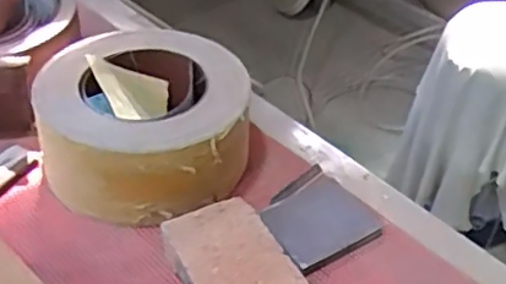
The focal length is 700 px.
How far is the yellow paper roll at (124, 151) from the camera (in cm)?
85.9
